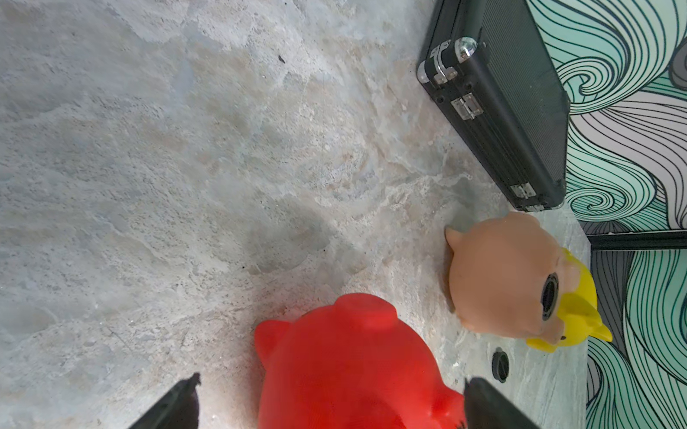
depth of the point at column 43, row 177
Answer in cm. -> Close to 13.9 centimeters.
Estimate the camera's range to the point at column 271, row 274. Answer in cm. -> The depth is 20.8 centimeters.
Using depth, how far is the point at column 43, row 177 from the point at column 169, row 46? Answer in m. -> Estimated: 0.101 meters.
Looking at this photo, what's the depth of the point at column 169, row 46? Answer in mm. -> Close to 182 millimeters.
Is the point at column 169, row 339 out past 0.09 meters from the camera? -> Yes.
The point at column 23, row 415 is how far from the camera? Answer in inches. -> It's 4.9 inches away.
